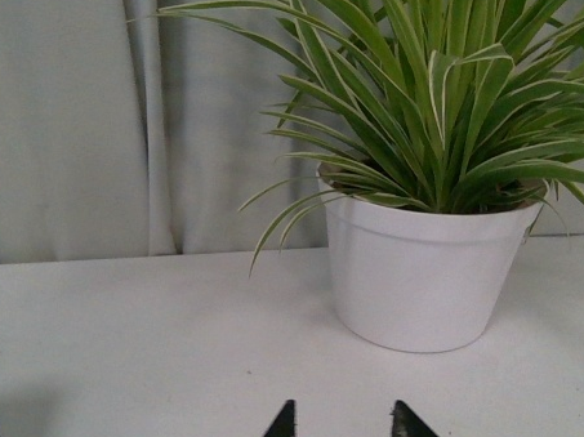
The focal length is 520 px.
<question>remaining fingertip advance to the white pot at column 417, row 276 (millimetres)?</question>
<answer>263mm</answer>
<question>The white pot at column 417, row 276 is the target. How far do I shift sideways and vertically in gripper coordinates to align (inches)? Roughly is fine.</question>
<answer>3in right, then 4in down</answer>
